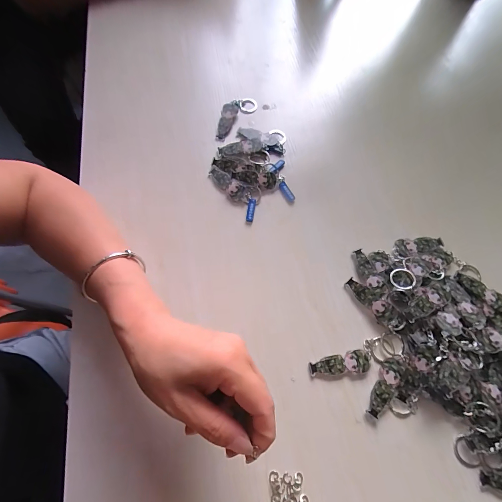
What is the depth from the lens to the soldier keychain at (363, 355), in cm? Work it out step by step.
Edges: (311, 377), (400, 341)
Actual size parallel to the image plane ≈ 9.6 cm
Size in the image = √((400 − 311)² + (377 − 341)²) = 96 px
Focal length ≈ 280 px
Distance from the camera = focal length × actual size / size in the image = 280 × 9.6 / 96 = 28.0 cm
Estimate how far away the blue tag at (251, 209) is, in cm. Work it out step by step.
Edges: (253, 197), (248, 223)
Actual size parallel to the image plane ≈ 3.2 cm
Size in the image = √((253 − 248)² + (223 − 197)²) = 26 px
Distance from the camera = focal length × actual size / size in the image = 280 × 3.2 / 26 = 34.5 cm
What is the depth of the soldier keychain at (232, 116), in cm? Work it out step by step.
Edges: (215, 138), (256, 101)
Actual size parallel to the image plane ≈ 7.8 cm
Size in the image = √((256 − 215)² + (138 − 101)²) = 55 px
Distance from the camera = focal length × actual size / size in the image = 280 × 7.8 / 55 = 39.7 cm
